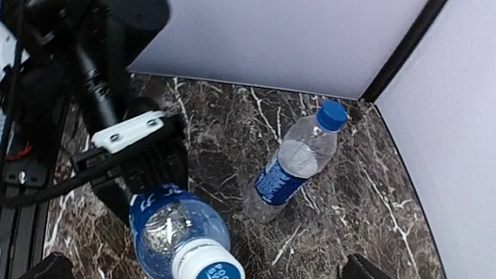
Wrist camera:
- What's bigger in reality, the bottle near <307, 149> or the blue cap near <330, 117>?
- the bottle
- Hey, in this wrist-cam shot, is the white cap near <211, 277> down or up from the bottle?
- down
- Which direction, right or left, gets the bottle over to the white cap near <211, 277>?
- left
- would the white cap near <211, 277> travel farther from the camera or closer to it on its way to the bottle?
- farther
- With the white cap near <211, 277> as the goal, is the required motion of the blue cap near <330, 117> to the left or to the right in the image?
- left
